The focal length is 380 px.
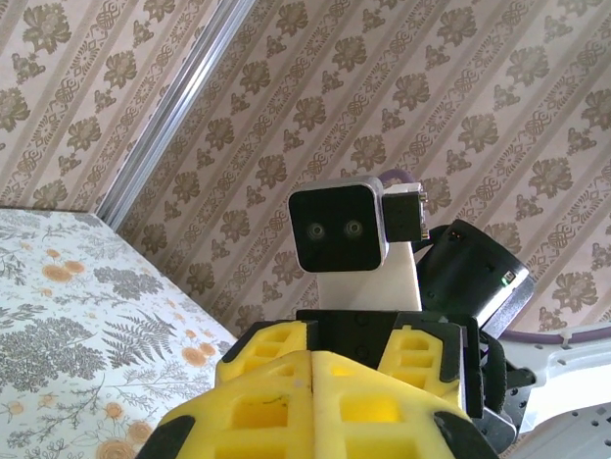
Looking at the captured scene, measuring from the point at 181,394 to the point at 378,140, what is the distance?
533 millimetres

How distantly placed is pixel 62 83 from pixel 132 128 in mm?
182

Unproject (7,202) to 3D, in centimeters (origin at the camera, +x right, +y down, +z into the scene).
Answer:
(-50.7, -4.6, 64.4)

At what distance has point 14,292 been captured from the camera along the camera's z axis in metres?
0.483

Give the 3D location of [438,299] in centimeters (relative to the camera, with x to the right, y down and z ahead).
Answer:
(8.1, 4.3, 23.1)

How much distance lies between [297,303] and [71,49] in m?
0.568

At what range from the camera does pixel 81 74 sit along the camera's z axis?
0.617 meters

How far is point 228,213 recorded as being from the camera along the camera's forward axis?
79.2cm

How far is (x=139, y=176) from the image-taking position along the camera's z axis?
830 mm

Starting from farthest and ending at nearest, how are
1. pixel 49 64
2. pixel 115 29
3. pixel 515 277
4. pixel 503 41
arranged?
1. pixel 503 41
2. pixel 115 29
3. pixel 49 64
4. pixel 515 277

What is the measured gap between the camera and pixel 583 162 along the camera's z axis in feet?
2.061

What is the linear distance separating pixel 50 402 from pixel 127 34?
1.860 feet

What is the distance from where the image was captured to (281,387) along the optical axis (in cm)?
7.3

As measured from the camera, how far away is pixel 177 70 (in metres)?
0.780

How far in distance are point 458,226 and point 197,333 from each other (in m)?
0.530

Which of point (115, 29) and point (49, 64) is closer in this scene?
point (49, 64)

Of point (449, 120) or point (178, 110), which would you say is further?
point (178, 110)

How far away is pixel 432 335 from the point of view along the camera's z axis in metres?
0.143

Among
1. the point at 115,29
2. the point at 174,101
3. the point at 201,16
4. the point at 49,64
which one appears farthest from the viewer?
the point at 174,101

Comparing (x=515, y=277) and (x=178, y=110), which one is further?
(x=178, y=110)

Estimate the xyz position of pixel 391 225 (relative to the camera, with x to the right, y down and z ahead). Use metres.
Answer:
(0.039, -0.002, 0.172)

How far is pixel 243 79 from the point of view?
78.4 centimetres

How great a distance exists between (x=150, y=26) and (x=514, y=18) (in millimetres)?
635
